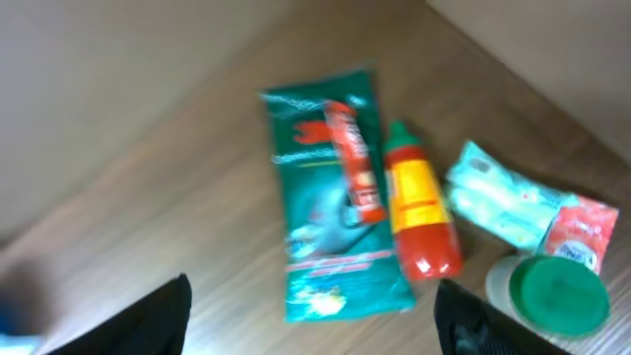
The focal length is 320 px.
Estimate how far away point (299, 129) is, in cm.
41.7
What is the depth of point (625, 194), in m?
0.358
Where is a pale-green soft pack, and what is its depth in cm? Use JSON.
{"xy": [499, 201], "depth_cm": 34.5}
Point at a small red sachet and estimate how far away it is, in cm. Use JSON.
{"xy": [576, 232], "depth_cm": 32.8}
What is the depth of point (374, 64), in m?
0.445
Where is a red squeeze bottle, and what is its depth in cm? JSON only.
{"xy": [419, 213], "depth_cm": 32.8}
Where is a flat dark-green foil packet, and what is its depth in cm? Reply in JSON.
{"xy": [330, 206], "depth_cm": 38.6}
